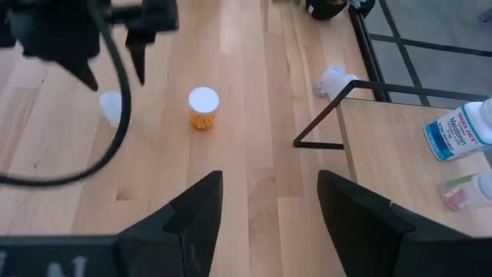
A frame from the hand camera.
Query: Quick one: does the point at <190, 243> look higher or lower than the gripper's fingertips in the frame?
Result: Lower
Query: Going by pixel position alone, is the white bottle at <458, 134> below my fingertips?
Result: No
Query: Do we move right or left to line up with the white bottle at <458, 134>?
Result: Right
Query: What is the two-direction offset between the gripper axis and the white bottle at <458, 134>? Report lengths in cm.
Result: Right by 23.0 cm, down by 3.9 cm
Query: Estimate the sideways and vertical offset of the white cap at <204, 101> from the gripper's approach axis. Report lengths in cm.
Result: Left by 7.2 cm, down by 2.4 cm
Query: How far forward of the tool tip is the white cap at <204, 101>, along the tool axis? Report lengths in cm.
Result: 26.7 cm
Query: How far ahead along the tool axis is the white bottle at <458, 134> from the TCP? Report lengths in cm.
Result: 16.5 cm
